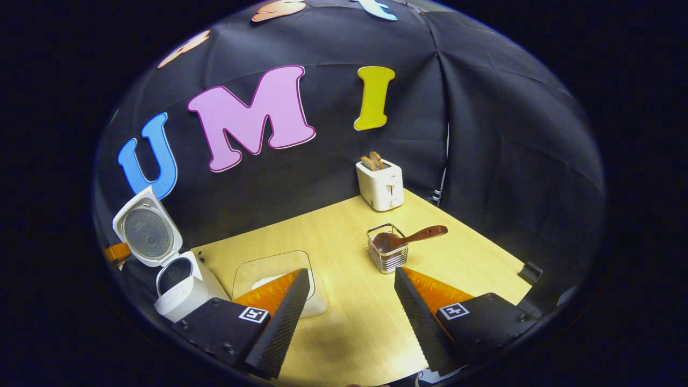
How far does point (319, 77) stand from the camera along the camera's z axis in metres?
0.397

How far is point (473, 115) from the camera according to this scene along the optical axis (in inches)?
18.49

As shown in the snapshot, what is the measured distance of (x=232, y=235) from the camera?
610 millimetres

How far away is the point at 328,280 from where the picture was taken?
1.281 ft

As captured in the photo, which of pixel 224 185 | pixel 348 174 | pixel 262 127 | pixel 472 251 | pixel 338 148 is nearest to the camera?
pixel 472 251

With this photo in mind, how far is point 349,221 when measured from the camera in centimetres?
61.1

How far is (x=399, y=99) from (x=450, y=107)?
0.237m

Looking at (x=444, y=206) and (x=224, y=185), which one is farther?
(x=444, y=206)

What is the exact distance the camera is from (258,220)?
0.628 m

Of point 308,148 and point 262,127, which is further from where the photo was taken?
point 308,148

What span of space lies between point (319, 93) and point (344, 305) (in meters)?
0.647

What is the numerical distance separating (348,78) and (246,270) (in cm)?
70.1

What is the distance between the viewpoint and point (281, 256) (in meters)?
0.363

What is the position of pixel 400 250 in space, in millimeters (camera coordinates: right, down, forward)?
(122, 130, 348)

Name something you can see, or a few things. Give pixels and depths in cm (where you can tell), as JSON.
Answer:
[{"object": "wooden table", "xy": [349, 328], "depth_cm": 25.4}, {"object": "small dark clip", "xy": [530, 271]}, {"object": "wooden spoon", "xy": [408, 238], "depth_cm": 32.6}, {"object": "white rice cooker", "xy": [185, 293]}, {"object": "wire chopstick holder", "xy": [388, 258]}, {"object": "white toaster", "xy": [380, 184], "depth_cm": 56.1}]

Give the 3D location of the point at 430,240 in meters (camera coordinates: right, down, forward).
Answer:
(0.247, 0.138, 0.441)

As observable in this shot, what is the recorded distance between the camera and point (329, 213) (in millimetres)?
684

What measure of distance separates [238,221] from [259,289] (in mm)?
612
